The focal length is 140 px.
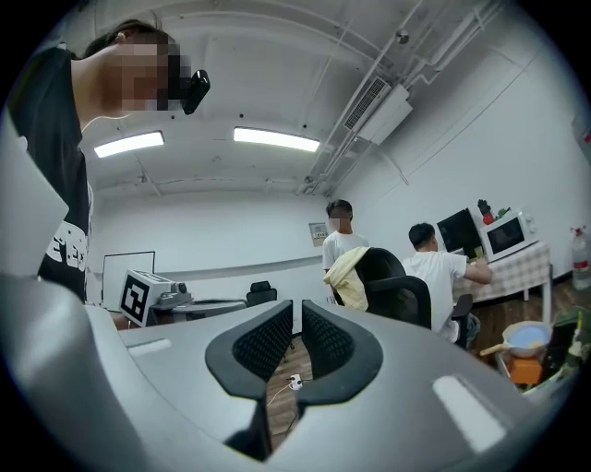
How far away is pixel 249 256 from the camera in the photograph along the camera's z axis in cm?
258.0

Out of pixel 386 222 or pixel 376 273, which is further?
pixel 386 222

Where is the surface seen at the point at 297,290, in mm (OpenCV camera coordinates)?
(6, 1184, 2661)

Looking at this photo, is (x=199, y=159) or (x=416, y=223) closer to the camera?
(x=416, y=223)

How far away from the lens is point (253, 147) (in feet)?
7.601

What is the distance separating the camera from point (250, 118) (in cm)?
181.8

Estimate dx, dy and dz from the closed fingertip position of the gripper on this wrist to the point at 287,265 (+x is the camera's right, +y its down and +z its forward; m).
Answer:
(-0.194, 0.648, 2.689)

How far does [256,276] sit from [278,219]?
1284mm

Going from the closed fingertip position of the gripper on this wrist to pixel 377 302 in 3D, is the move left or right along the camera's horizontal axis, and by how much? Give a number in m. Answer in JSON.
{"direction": "right", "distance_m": 0.325}

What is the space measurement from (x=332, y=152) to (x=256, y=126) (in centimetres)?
153.1

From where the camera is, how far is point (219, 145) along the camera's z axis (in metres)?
2.077

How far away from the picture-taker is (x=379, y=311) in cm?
47.3

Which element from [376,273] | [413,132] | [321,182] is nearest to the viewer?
[376,273]

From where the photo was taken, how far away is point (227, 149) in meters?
2.212

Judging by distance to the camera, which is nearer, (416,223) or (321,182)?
(416,223)

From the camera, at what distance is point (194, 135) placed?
5.758 feet

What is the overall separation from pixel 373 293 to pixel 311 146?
7.012ft

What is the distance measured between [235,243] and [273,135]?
1997 millimetres

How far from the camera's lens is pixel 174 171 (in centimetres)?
221.1

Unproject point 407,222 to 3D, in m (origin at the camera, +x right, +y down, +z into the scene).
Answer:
(1.835, -0.152, 1.970)

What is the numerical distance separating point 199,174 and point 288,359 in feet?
12.345

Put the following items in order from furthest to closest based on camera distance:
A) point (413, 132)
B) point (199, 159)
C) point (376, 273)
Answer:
point (199, 159)
point (413, 132)
point (376, 273)

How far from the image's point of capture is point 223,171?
2566 millimetres

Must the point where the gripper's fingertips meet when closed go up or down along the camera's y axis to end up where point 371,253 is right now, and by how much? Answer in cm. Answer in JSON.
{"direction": "down", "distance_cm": 3.4}

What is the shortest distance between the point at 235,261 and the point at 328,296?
2.052m

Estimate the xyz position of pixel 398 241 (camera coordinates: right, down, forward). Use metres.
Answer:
(1.785, 0.165, 2.153)

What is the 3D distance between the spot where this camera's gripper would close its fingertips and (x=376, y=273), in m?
0.568
